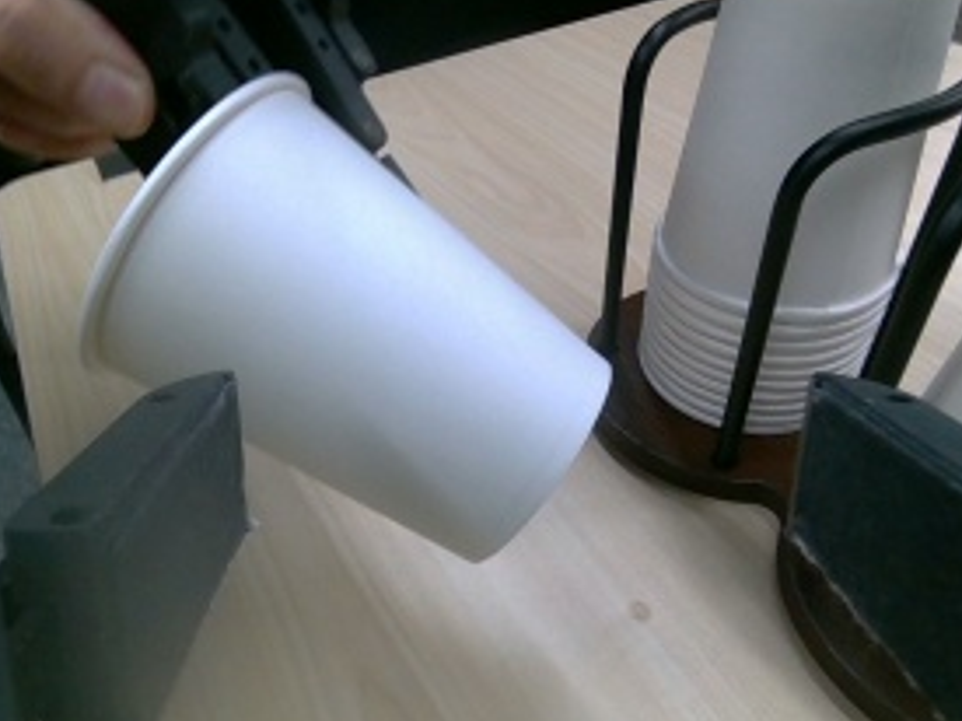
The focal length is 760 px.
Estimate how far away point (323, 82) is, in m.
0.193
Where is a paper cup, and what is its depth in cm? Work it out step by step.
Location: (288, 274)
Opposite edges: (138, 192), (589, 425)
Apparent span = √((589 − 138)² + (425 − 192)²) = 508 px
Real span ≈ 9.7 cm
Depth = focal length × real span / apparent span = 760 × 9.7 / 508 = 14.5 cm
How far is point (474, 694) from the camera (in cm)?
20.8
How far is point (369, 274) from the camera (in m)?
0.146
